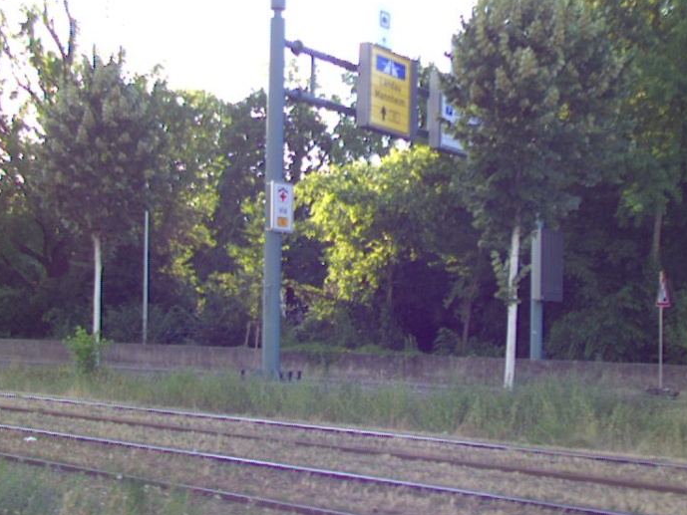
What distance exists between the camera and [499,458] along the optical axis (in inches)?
404

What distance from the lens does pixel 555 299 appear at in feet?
89.6

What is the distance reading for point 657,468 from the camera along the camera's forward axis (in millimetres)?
10049

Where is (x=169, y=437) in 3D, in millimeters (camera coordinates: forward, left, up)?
(11607, 2065, -2081)

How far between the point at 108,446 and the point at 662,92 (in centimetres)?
2066

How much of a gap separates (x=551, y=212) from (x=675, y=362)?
12.1 metres

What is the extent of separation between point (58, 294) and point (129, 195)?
75.9 feet

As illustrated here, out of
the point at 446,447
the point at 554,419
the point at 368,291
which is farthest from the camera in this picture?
the point at 368,291

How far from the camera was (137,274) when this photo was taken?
39137mm

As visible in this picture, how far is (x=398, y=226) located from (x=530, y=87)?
709 inches

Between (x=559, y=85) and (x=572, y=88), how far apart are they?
0.19 metres

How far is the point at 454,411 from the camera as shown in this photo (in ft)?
44.7

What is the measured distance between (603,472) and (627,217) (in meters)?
18.3

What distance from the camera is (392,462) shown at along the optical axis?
395 inches

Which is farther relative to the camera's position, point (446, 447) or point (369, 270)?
point (369, 270)

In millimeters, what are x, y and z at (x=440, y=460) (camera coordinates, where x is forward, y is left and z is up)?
(10060, -973, -2013)

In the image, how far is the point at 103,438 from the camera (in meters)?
11.3

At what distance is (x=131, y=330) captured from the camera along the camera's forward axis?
38048mm

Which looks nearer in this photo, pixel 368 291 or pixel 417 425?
pixel 417 425

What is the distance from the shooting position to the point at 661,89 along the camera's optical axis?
26975 millimetres

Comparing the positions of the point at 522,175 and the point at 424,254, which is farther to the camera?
the point at 424,254

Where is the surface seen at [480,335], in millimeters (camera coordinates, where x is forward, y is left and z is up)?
(33710, -4573, -2582)

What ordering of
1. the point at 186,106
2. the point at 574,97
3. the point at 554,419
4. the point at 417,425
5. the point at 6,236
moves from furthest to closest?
the point at 6,236, the point at 186,106, the point at 574,97, the point at 417,425, the point at 554,419
